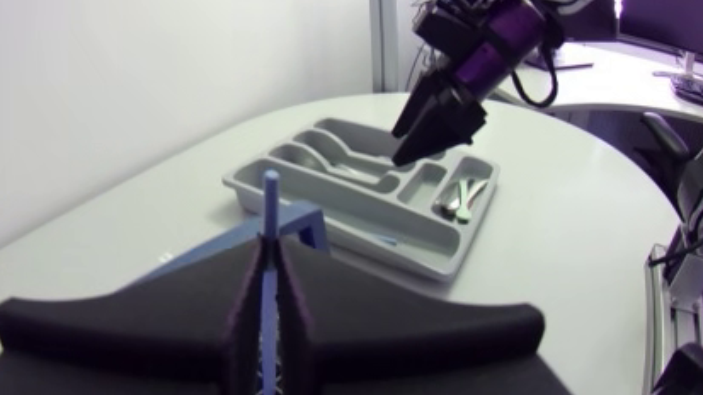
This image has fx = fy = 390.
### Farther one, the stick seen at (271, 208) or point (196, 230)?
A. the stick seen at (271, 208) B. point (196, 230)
B

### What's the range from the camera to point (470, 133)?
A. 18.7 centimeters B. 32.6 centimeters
B

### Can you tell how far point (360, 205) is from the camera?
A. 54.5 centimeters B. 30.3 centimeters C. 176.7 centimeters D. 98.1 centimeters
A

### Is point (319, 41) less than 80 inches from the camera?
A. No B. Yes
B

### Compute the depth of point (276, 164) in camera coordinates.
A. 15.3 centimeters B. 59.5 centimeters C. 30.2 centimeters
B

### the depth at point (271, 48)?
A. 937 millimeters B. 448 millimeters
A

